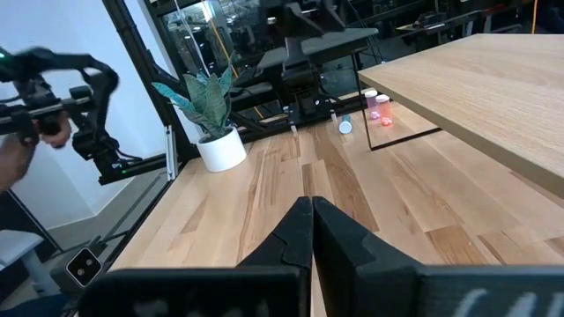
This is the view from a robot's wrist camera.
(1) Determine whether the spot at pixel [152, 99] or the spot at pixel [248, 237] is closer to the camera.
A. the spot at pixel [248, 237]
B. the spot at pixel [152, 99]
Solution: A
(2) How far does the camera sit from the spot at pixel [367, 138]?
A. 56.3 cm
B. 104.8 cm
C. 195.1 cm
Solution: A
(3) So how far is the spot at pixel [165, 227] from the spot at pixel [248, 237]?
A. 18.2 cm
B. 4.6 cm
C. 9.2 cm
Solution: A
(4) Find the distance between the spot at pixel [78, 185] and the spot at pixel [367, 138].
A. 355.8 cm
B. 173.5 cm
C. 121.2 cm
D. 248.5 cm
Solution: D
